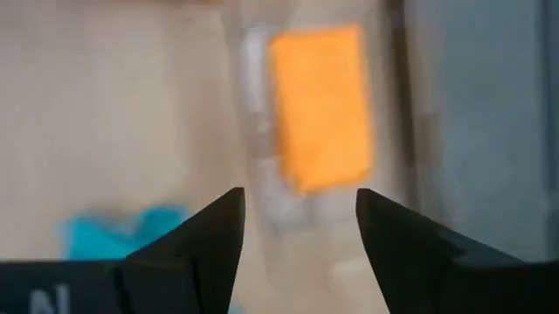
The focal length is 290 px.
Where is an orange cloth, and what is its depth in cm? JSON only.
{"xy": [317, 64], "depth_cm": 25.1}
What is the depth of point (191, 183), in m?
0.305
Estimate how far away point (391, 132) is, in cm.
32.1
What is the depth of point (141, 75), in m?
0.285
